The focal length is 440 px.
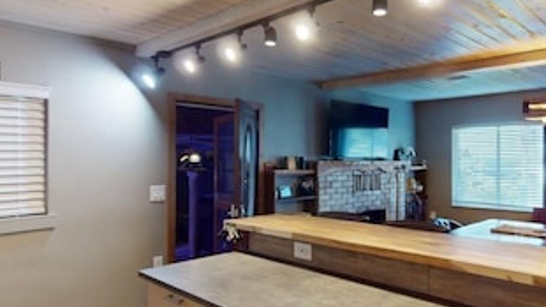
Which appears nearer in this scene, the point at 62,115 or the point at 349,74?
the point at 62,115

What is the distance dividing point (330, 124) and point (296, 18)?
2.77 metres

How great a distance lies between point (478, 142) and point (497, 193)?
0.83 m

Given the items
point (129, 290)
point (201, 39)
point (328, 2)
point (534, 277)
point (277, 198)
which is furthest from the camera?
point (277, 198)

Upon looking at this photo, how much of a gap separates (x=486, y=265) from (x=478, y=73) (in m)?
3.37

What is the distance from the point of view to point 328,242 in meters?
2.21

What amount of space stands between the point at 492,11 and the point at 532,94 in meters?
3.74

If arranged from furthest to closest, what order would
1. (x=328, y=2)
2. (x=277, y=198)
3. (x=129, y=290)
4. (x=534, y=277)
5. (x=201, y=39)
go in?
(x=277, y=198) > (x=129, y=290) > (x=201, y=39) > (x=328, y=2) > (x=534, y=277)

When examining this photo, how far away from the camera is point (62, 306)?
12.1ft

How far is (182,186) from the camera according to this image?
6.55m

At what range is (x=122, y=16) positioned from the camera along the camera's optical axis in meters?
3.22

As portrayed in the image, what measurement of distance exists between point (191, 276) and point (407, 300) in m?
1.13

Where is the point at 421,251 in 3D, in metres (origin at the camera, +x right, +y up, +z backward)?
(0.65, -0.42, -1.81)

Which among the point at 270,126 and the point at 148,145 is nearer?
the point at 148,145

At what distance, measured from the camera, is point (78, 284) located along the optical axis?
375cm

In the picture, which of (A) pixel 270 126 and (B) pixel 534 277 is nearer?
(B) pixel 534 277

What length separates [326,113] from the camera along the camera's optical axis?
18.2ft

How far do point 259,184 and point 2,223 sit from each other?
7.44 ft

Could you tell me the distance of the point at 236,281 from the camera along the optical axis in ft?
7.21

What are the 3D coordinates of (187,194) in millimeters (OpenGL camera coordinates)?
(-1175, -606, -6552)

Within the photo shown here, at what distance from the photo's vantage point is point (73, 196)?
372cm

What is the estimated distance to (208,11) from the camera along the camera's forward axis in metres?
3.01

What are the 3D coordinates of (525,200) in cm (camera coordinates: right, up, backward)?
(363, -67, -578)
